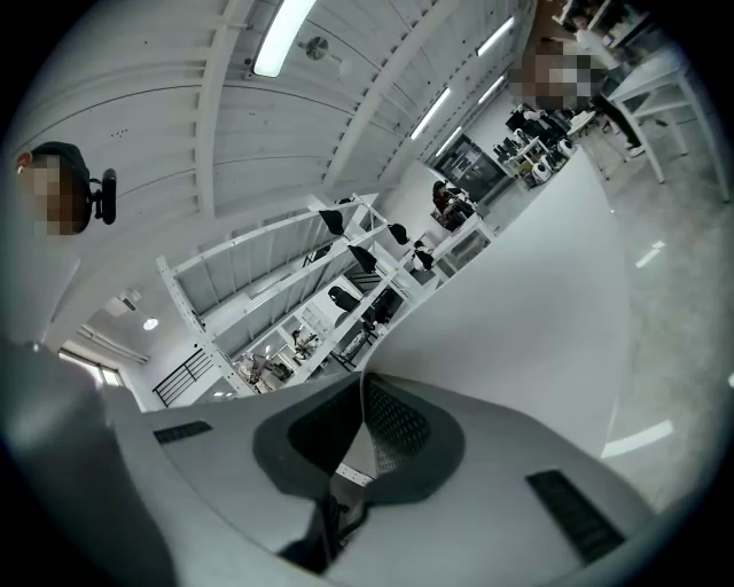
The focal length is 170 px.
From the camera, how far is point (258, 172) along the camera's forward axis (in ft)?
4.889

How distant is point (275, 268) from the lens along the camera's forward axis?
59.52 inches

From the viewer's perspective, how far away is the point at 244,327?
2.989ft

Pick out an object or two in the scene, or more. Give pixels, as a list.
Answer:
- cloth (539, 322)

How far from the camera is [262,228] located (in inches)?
39.78

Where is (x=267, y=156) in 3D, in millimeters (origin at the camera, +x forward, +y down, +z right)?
(1415, -1430, -1066)

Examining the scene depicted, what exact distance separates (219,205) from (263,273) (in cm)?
96.9

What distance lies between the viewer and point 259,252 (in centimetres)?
115.8

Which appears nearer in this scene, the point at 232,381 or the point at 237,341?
the point at 232,381

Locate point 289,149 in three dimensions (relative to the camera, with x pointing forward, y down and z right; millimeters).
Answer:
(1548, -1608, -893)

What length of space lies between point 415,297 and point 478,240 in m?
1.118

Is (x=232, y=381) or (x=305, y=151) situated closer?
(x=232, y=381)

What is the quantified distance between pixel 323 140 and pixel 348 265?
1.700 metres

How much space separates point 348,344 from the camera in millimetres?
1749

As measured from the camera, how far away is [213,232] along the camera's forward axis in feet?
4.555

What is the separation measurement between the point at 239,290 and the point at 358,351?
4.227ft

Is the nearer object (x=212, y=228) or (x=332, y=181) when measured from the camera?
(x=212, y=228)

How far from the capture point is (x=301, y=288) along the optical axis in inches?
50.19
